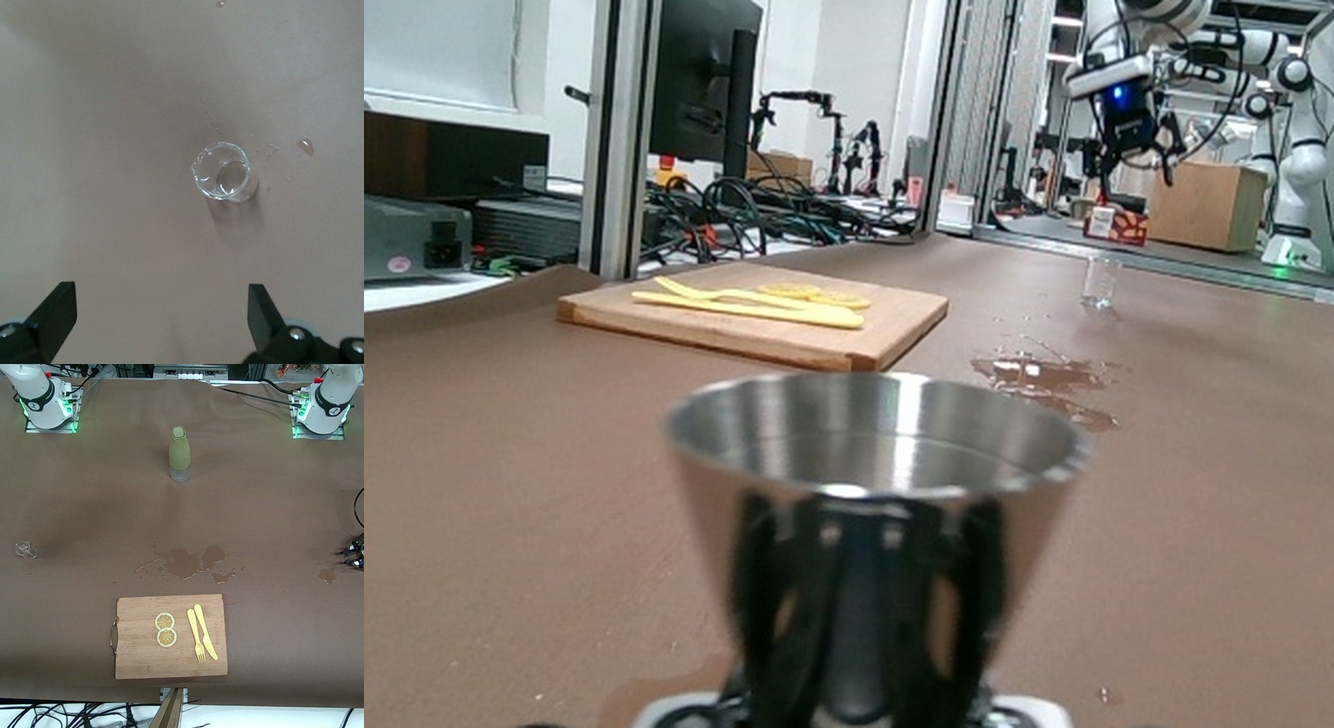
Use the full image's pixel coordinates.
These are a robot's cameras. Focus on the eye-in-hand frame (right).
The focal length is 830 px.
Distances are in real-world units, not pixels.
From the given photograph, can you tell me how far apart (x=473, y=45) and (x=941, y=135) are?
1899mm

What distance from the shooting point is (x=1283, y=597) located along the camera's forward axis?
32.0 centimetres

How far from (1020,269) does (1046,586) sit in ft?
3.713

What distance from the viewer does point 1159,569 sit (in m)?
0.333

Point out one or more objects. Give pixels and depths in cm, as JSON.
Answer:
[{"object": "small metal cup", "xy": [871, 465], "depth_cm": 14.1}]

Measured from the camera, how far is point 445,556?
0.923 feet

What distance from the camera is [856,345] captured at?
579 millimetres

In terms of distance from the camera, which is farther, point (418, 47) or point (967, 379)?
point (418, 47)

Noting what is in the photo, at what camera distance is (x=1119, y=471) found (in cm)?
44.3

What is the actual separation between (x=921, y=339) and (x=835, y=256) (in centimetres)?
51.5

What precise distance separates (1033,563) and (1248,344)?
966 mm

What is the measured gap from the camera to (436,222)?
69.5cm

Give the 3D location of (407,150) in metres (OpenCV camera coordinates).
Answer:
(-0.367, -0.179, 0.715)

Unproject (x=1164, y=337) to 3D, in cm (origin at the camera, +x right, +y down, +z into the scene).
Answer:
(36.3, -3.0, 91.7)

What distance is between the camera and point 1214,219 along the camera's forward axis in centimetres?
299.9

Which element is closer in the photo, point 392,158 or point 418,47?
point 392,158

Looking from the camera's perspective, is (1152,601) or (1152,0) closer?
(1152,601)

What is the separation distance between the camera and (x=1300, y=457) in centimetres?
51.4
